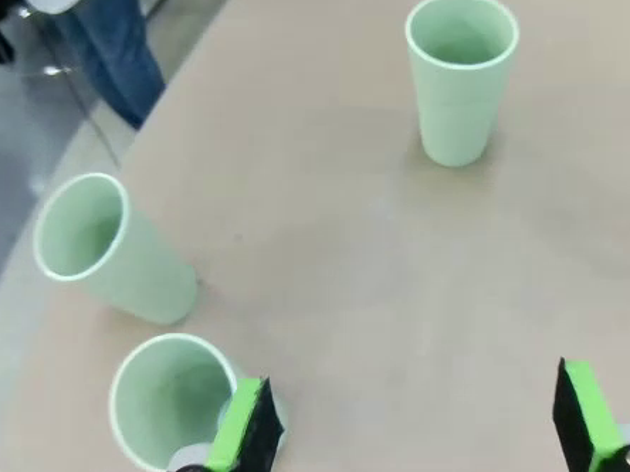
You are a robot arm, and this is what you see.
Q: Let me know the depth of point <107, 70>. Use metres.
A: Roughly 1.356 m.
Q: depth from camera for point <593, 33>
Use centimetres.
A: Roughly 53.8 cm.
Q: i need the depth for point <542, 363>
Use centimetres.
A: Roughly 40.5 cm.
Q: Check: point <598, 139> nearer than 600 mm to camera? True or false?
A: True.
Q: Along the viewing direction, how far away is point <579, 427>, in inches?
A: Roughly 4.0 in.
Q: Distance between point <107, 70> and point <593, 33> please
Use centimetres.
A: Roughly 127.2 cm.
